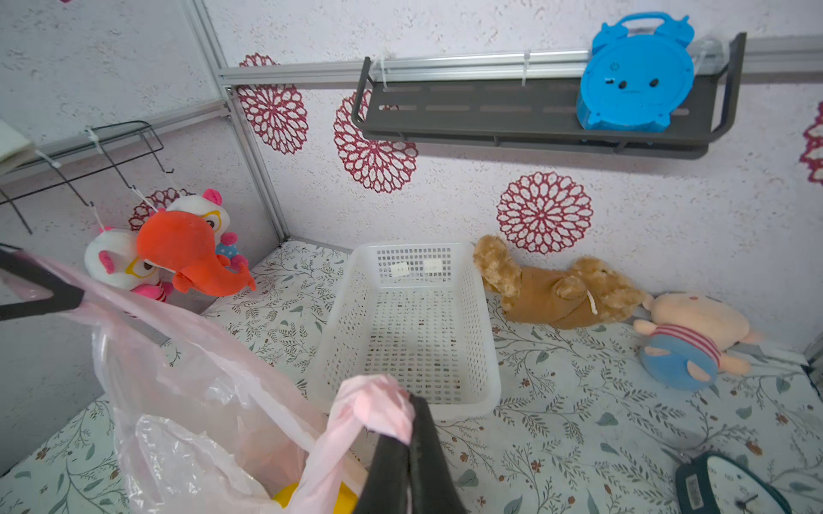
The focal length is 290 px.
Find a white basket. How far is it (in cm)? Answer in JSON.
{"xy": [409, 327], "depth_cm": 59.2}
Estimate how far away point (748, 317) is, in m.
0.51
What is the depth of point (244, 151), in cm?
77.1
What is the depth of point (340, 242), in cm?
85.1
